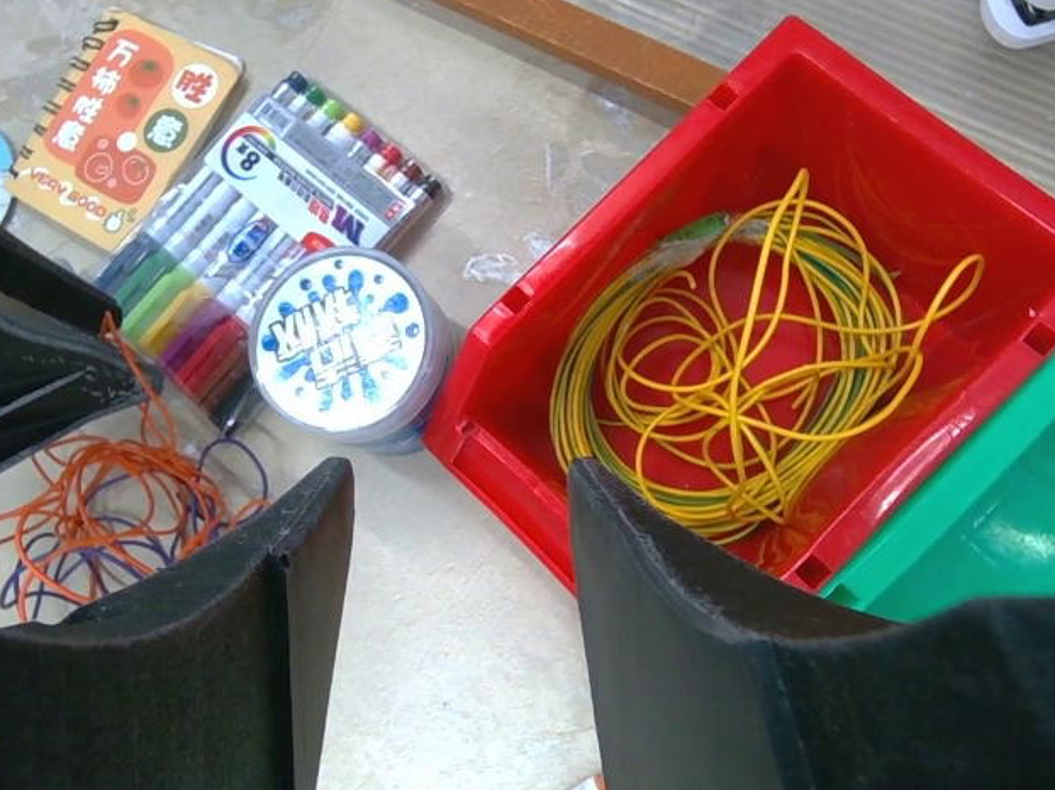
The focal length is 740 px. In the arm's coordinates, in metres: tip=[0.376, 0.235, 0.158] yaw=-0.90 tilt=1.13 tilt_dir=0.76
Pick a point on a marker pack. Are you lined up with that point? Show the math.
Marker pack: at (306, 183)
Where the gripper would land, going straight down: (519, 507)
Error right in the image ≈ -0.092 m
Error up in the image ≈ 0.141 m
Image right, in the arm's axes = (cos(yaw), sin(yaw)) = (cos(-0.90), sin(-0.90)) = (0.622, -0.783)
Image up, in the arm's axes = (-sin(yaw), cos(yaw)) = (0.783, 0.622)
Move = error right × image right + error up × image up = -0.092 × (0.622, -0.783) + 0.141 × (0.783, 0.622) = (0.053, 0.160) m
Target = tip + move = (0.376, 0.235) + (0.053, 0.160) = (0.429, 0.395) m
Distance to move = √(0.053² + 0.160²) = 0.169 m
Lined up (within 0.02 m)? 0.169 ≥ 0.02, so no
